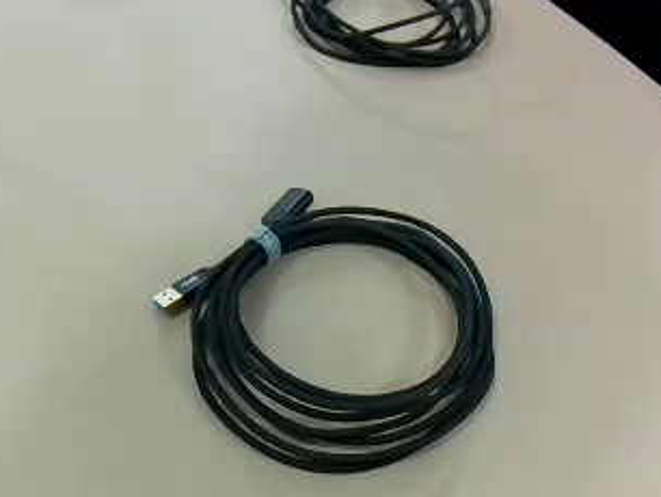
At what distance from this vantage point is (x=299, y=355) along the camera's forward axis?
39.2 centimetres

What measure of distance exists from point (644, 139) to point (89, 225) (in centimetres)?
38.1

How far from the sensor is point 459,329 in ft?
1.346

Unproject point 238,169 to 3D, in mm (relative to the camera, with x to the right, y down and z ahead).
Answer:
(-55, -48, 469)

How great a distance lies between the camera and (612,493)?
1.175 ft

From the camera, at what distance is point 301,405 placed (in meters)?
0.356

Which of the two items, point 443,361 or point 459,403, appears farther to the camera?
point 443,361

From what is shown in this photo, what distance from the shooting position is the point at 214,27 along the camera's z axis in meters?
0.562

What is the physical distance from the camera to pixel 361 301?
0.417 meters

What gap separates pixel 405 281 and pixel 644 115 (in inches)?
10.07

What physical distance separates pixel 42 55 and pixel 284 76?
0.178m

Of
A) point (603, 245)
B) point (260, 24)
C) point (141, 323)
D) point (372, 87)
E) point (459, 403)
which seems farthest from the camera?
point (260, 24)

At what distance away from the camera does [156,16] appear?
567mm

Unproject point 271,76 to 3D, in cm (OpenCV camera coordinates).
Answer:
(-3.9, -11.9, 52.9)

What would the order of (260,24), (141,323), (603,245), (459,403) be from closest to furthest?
1. (459,403)
2. (141,323)
3. (603,245)
4. (260,24)

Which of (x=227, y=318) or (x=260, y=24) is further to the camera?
(x=260, y=24)

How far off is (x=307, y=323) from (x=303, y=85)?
19.3 centimetres

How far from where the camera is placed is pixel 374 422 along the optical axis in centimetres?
36.2

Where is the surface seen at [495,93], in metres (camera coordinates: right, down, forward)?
(0.117, -0.110, 0.539)

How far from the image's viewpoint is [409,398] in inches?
14.02

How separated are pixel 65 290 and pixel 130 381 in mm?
69

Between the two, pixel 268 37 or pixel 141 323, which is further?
pixel 268 37

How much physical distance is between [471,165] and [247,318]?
182mm
